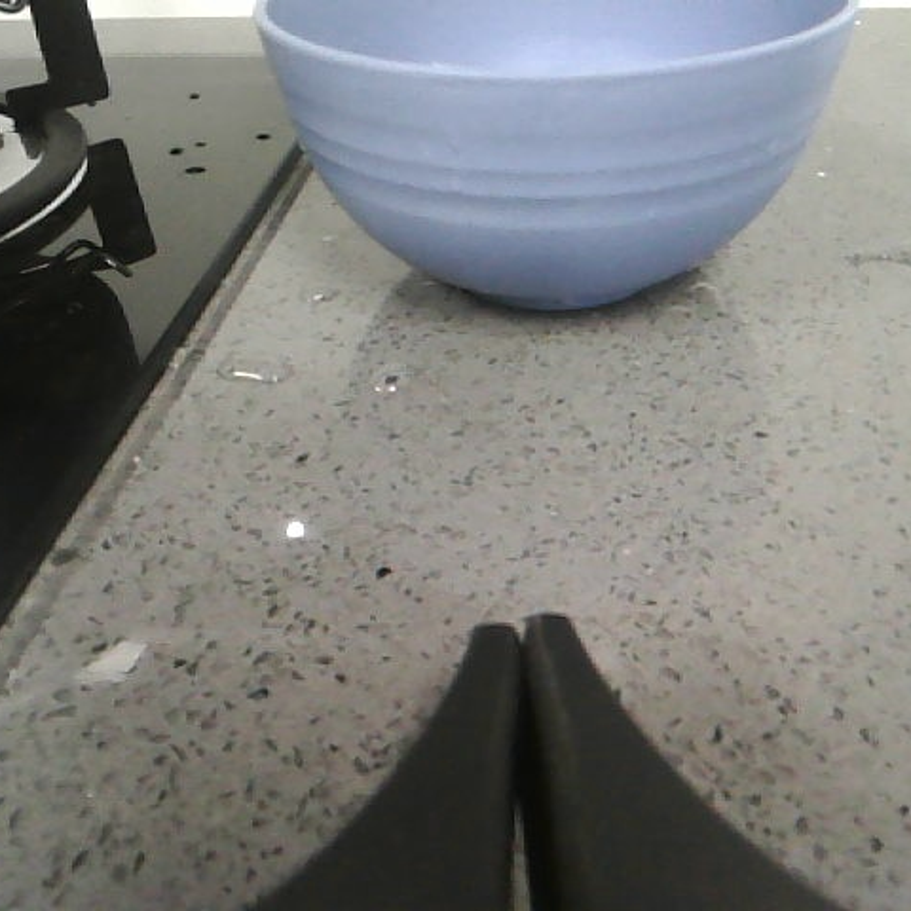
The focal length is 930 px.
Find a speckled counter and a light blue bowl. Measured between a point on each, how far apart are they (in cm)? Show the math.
Speckled counter: pixel (769, 477), depth ≈ 19.9 cm
Light blue bowl: pixel (547, 145), depth ≈ 19.0 cm
Difference across the image ≈ 8.3 cm
Depth difference = 19.9 - 19.0 = 0.9 cm
Total distance = sqrt(difference across the image^2 + depth difference^2) = sqrt(8.3^2 + 0.9^2) = 8.3 cm
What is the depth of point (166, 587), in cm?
17.6
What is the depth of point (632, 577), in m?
0.176
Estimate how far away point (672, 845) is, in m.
0.068
